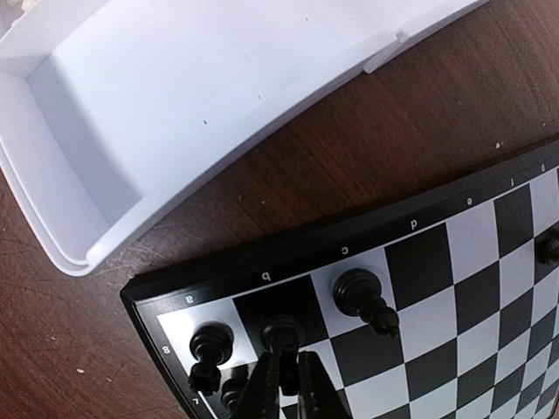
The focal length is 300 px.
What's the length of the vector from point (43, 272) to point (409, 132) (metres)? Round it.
0.19

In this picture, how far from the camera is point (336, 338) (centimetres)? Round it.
12

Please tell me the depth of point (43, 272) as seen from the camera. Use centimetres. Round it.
11

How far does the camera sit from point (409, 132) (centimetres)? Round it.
13

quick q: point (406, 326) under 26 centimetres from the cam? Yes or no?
yes

